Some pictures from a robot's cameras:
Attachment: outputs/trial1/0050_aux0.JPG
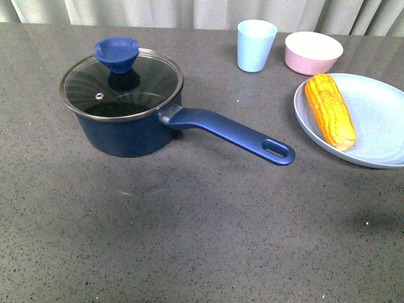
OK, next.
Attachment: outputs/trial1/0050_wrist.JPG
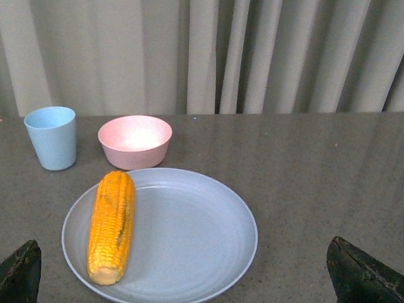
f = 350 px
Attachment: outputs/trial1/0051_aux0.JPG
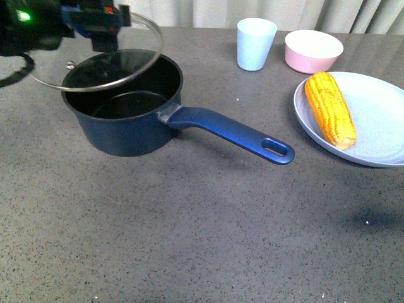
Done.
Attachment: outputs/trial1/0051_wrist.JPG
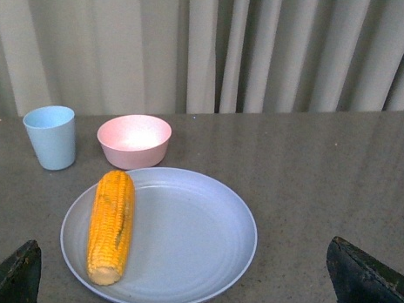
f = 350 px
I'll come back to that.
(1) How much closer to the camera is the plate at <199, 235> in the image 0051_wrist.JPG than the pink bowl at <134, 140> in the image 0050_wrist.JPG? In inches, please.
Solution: 7.3 in
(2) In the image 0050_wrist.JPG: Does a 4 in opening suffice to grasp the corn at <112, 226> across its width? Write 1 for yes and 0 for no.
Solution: 1
